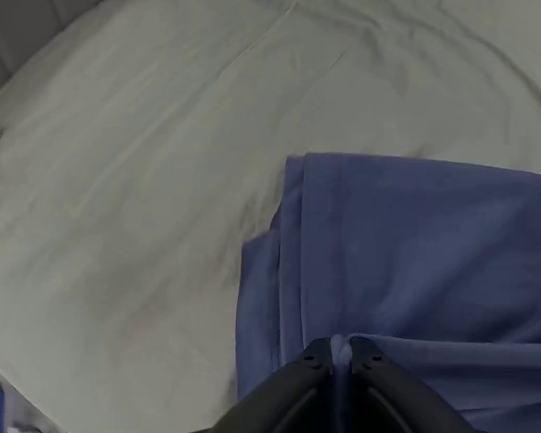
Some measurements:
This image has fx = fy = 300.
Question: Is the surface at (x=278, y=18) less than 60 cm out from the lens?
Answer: yes

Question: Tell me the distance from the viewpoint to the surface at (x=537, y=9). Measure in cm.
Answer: Close to 33.7 cm.

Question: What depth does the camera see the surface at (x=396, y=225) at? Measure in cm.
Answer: About 14.8 cm.

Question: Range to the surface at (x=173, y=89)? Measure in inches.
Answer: Close to 10.3 in.

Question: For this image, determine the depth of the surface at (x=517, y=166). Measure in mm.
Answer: It's roughly 166 mm from the lens.

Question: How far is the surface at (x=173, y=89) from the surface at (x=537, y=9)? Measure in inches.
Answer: About 27.7 in, straight-line.

